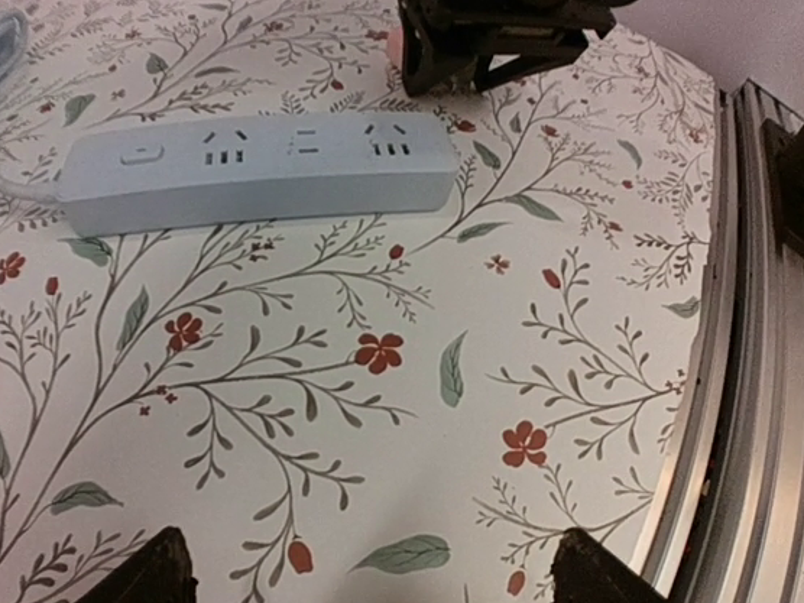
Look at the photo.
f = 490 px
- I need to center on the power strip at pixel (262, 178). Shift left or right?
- Left
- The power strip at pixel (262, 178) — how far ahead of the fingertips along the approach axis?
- 0.128 m
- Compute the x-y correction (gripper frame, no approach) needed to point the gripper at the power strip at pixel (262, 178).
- Left 0.044 m, then up 0.055 m
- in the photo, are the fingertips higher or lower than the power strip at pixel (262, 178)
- Lower
